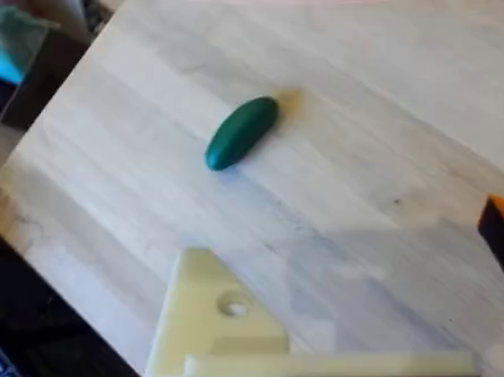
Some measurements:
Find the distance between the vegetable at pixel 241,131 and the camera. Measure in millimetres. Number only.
404
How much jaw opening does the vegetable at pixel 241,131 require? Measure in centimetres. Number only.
3.9
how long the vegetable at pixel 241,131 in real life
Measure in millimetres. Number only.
93
